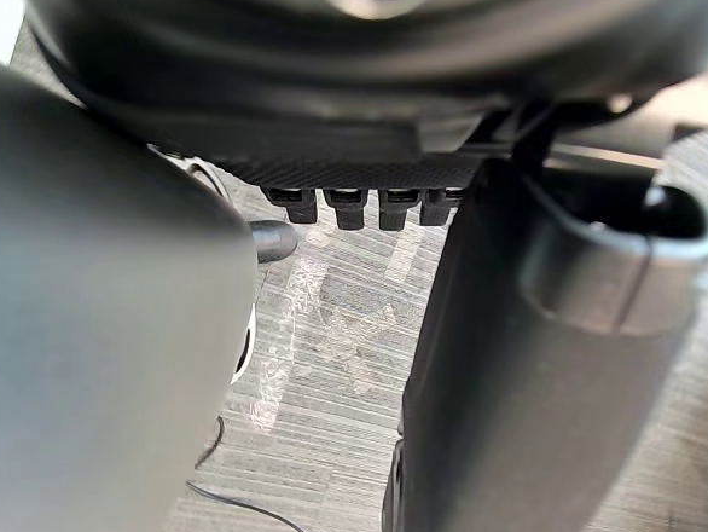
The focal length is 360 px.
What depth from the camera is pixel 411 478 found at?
2.75 inches

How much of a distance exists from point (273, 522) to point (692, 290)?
0.80m

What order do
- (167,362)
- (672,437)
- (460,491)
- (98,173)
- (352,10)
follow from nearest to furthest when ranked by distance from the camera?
(352,10) < (460,491) < (98,173) < (167,362) < (672,437)

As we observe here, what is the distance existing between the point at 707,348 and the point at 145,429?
1.12 meters

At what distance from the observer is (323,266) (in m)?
0.61

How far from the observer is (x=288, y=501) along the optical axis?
65.2 cm

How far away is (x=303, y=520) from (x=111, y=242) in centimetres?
75.6

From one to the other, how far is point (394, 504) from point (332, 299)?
1.771ft

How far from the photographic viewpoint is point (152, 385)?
97 mm

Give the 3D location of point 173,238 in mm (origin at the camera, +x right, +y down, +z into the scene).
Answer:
(-47, -7, 97)

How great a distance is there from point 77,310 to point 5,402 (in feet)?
0.07

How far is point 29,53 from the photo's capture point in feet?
1.57

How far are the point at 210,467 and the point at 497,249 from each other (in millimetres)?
721

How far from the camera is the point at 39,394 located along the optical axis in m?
0.07

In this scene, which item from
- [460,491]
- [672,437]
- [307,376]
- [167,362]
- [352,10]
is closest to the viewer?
[352,10]

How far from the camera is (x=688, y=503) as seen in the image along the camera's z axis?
83.9 cm

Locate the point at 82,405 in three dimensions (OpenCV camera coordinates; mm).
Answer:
(-60, 31, 80)

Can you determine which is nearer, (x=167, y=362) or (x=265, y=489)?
(x=167, y=362)

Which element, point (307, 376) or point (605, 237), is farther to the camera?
point (307, 376)

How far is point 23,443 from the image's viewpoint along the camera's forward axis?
70mm

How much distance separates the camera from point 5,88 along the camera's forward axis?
70mm

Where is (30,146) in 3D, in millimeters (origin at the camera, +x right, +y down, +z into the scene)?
(-59, -22, 69)
